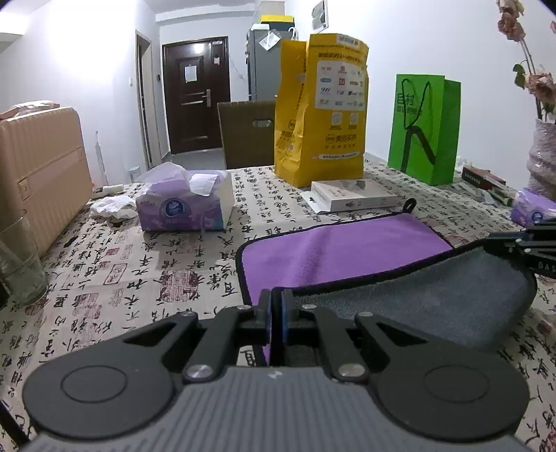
1. I'd like to know which is nearer the camera: the calligraphy-print tablecloth at pixel (139, 278) or the yellow paper bag at pixel (323, 111).
a. the yellow paper bag b. the calligraphy-print tablecloth
b.
2. Estimate depth: the green gift bag at pixel (426, 129).
a. 1668 millimeters b. 511 millimeters c. 283 millimeters d. 923 millimeters
b.
3. What's the distance between the purple towel at pixel (334, 250) and the tissue box at pixel (184, 205)?
a. 43 millimeters b. 95 millimeters c. 208 millimeters
c.
4. Would you say the tissue box at pixel (184, 205) lies more than 270 millimeters from where the camera is?
a. Yes b. No
a.
5. Give me the direct distance from the green gift bag at pixel (426, 129) to the spot at pixel (321, 22).
a. 1965 millimeters b. 3651 millimeters c. 6782 millimeters
a.
6. What depth does the camera see the purple towel at pixel (334, 250) at?
a. 538 millimeters b. 1637 millimeters c. 308 millimeters d. 938 millimeters
c.
7. Work out how far the white flat box at pixel (354, 200) is from the camera's viewpoint.
a. 791 millimeters b. 1544 millimeters c. 405 millimeters
c.
8. Compute the depth of the spot at pixel (287, 208) in camera coordinates.
a. 432 millimeters b. 235 millimeters
a.
